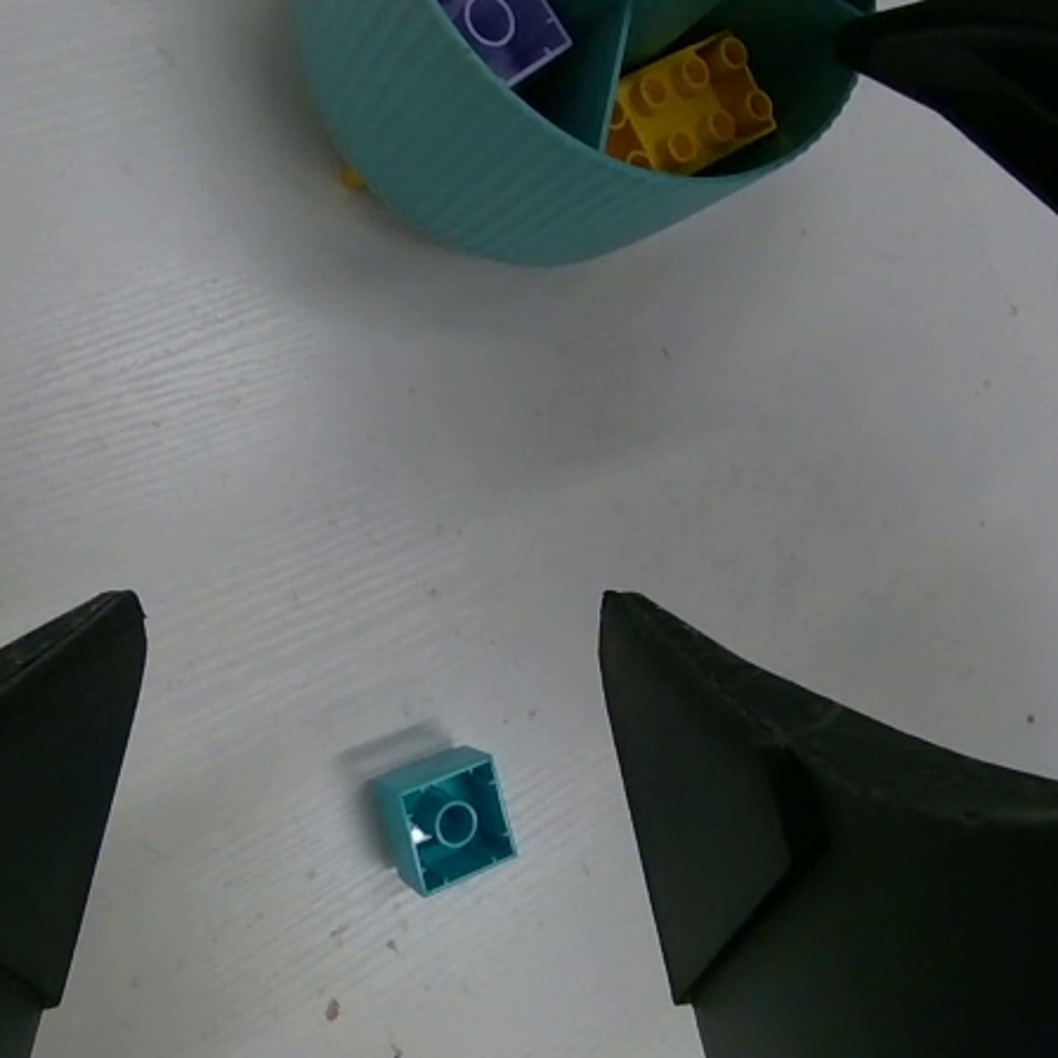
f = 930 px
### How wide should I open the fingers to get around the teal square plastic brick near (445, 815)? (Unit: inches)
About 1.4 inches, judging by the image.

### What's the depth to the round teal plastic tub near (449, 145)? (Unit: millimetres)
I'd estimate 230 millimetres.

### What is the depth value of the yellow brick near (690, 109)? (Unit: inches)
Maybe 10.0 inches.

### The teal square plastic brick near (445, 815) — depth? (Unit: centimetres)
It's 27.4 centimetres away.

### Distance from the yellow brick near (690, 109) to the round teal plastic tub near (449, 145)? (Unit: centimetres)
Around 7.4 centimetres.

